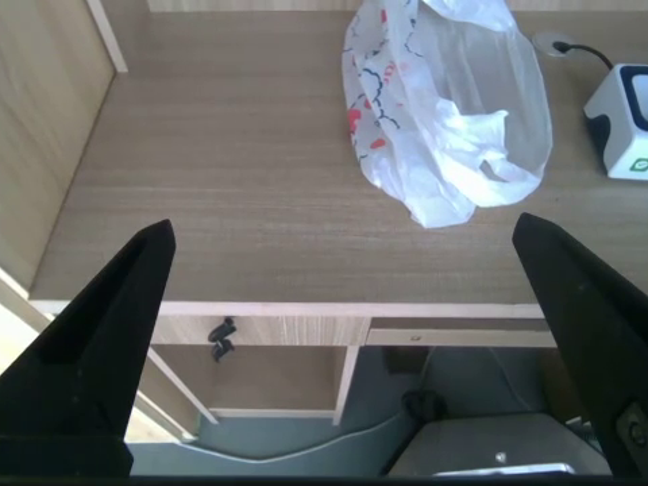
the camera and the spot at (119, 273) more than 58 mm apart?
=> yes
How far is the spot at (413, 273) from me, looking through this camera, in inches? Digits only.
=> 16
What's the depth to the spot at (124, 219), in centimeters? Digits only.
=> 42
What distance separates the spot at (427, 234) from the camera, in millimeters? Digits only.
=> 434
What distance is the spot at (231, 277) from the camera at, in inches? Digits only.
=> 16
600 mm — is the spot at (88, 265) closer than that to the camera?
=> yes
